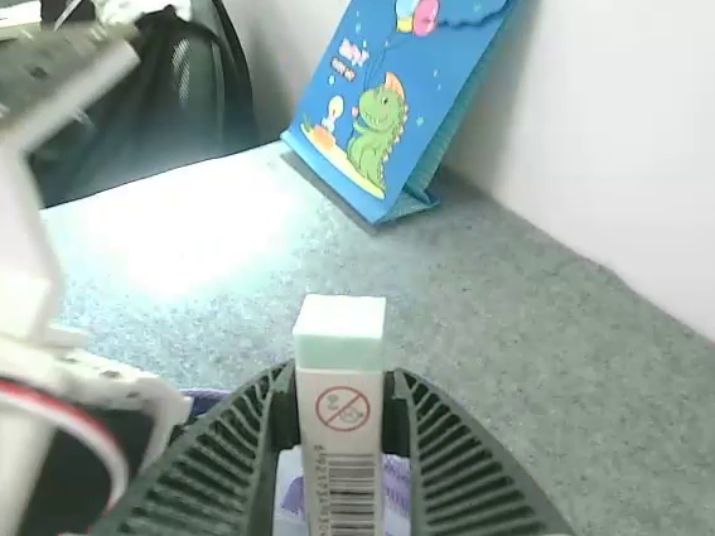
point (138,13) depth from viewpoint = 60.7 centimeters
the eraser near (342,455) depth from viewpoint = 12.5 centimeters
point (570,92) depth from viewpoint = 47.3 centimeters
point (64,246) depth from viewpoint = 52.3 centimeters
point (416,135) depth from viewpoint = 52.1 centimeters
